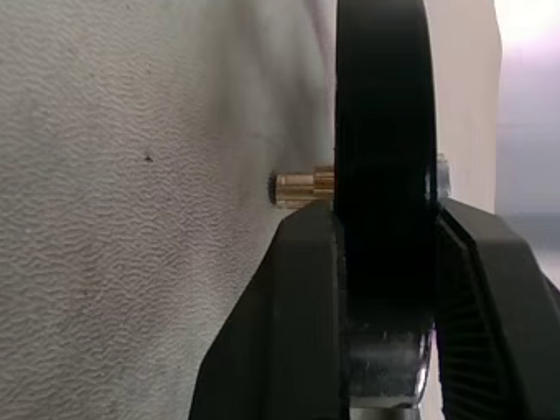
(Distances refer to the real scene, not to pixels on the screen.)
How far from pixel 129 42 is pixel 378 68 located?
0.125 ft

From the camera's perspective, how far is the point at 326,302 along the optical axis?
69mm

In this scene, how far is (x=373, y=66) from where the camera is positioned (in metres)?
0.097

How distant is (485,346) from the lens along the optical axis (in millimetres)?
68

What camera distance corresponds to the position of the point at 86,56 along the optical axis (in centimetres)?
9.0

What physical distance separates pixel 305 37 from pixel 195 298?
8.4 cm

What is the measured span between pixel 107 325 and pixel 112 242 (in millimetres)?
12

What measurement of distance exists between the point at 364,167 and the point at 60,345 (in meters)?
0.047

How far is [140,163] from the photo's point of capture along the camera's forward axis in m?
0.101

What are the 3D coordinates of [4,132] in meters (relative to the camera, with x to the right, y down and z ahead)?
(-0.032, -0.009, 0.077)

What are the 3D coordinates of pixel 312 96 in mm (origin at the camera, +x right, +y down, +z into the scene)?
(9, -30, 170)

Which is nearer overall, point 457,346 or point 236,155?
point 457,346

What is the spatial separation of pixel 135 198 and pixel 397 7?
0.172 ft

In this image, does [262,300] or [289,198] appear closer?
[262,300]

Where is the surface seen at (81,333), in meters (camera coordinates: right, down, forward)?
(-0.027, 0.017, 0.090)

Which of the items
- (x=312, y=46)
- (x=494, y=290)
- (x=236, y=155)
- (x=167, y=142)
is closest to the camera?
(x=494, y=290)

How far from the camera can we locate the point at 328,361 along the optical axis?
64 millimetres

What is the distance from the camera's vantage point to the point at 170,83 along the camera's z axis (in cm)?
10.8

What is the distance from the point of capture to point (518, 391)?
6.1 cm

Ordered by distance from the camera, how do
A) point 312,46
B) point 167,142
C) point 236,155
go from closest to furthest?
point 167,142 → point 236,155 → point 312,46

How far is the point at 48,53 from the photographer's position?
8.3 centimetres

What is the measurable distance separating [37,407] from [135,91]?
0.047 m

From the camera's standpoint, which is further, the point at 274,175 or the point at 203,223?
the point at 274,175
